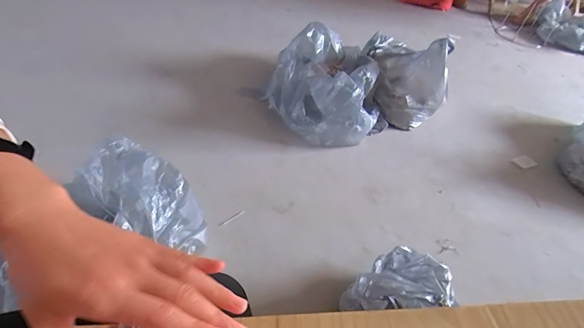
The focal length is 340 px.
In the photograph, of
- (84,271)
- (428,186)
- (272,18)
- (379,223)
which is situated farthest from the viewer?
(272,18)

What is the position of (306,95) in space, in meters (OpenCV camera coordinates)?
(0.056, -0.267, 1.299)

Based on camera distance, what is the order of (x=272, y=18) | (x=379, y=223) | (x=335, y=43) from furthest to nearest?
(x=272, y=18) → (x=335, y=43) → (x=379, y=223)

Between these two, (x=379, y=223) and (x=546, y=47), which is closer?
(x=379, y=223)

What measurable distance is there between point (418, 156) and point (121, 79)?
1.399 metres

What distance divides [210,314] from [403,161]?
1178mm

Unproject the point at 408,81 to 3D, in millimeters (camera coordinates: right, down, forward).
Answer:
(503, -357, 1450)

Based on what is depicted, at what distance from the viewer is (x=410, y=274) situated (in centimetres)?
61.6

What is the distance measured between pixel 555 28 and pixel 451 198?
6.255ft

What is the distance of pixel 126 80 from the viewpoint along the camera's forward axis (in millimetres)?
1607

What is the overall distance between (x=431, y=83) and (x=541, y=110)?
75.6 centimetres

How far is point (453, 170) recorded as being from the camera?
125.1 cm

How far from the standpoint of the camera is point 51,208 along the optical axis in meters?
0.249

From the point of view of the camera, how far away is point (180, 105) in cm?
155.2

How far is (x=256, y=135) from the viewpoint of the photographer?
4.420ft

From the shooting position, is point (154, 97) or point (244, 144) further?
point (154, 97)

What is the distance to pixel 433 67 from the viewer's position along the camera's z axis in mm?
1336

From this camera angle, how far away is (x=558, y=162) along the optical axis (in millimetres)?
1355

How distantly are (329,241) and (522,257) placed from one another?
1.821ft

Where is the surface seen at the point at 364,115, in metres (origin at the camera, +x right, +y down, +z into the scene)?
(0.258, -0.174, 1.197)

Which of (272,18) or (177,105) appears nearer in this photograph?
(177,105)

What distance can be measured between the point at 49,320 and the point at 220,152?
3.377ft

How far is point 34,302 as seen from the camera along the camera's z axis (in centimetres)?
21.3
